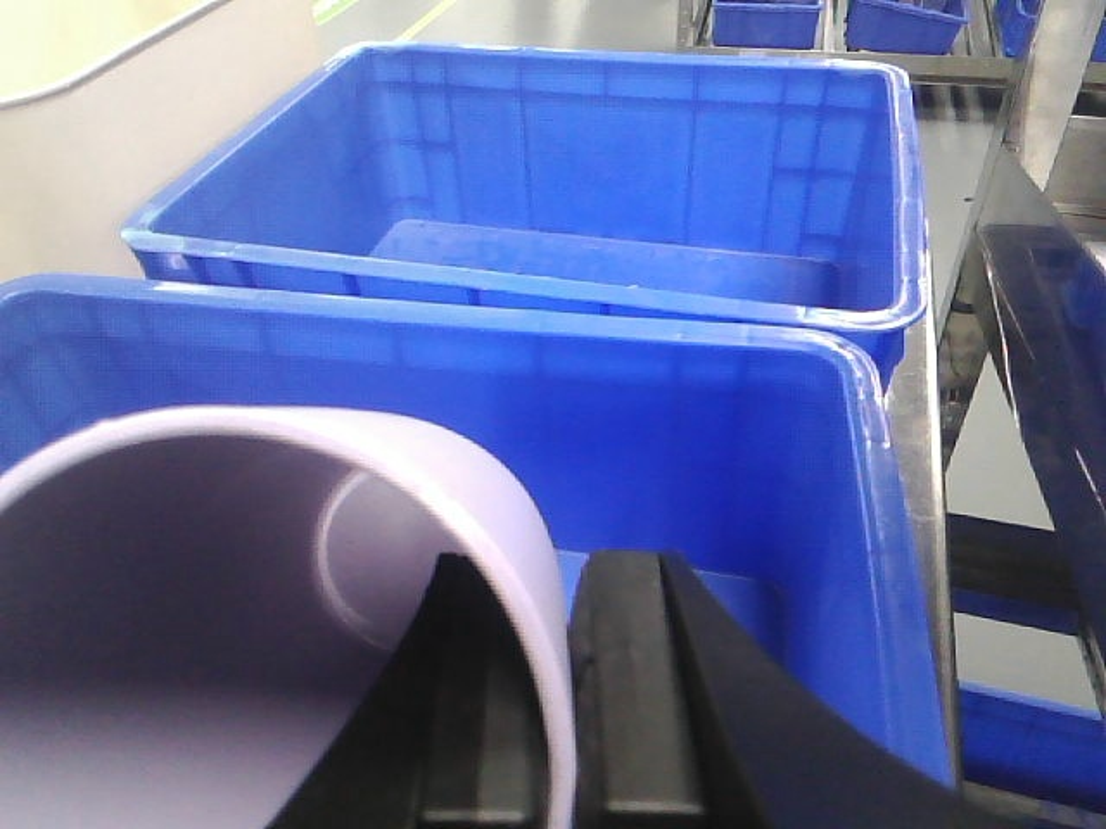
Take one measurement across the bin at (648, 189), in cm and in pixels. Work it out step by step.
Physical size ~ 42.3 cm
Endpoints: (240, 133), (923, 227)
Apparent size = sqrt((923 - 240)**2 + (227 - 133)**2) = 689 px
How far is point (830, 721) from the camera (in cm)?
7.8
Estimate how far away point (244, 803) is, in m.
0.128
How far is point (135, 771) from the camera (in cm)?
12.0
